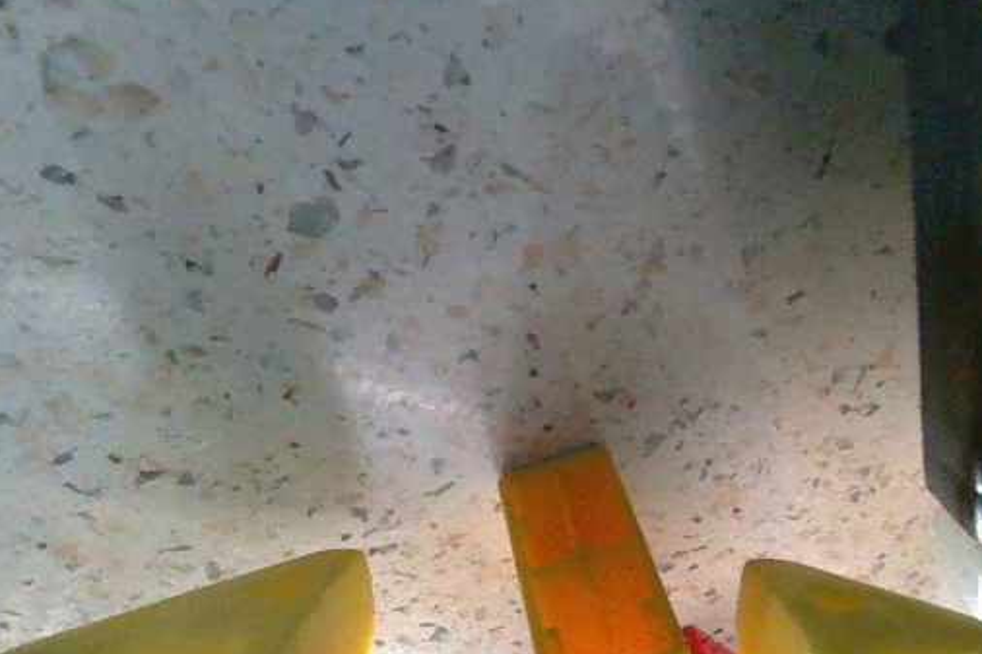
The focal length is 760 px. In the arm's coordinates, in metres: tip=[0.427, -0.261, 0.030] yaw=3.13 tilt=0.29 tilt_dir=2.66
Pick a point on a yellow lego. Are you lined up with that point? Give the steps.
Yellow lego: at (610, 647)
Spot straight below the gripper: (553, 594)
Offset right in the picture ≈ 0.003 m
Offset up in the picture ≈ 0.008 m (as if seen from straight overhead; perspective puts the point's pixel below the landing spot)
Picture right, in the arm's axes = (cos(yaw), sin(yaw)) = (cos(3.13), sin(3.13)) = (-1.000, 0.012)
Picture up, in the arm's axes = (-sin(yaw), cos(yaw)) = (-0.012, -1.000)
Move = offset right × picture right + offset up × picture up = 0.003 × (-1.000, 0.012) + 0.008 × (-0.012, -1.000) = (-0.003, -0.008) m
Goal = tip + move = (0.427, -0.261) + (-0.003, -0.008) = (0.424, -0.269) m
Distance to move = √((-0.003)² + (-0.008)²) = 0.009 m
Lined up (within 0.02 m)? 0.009 < 0.02, so yes
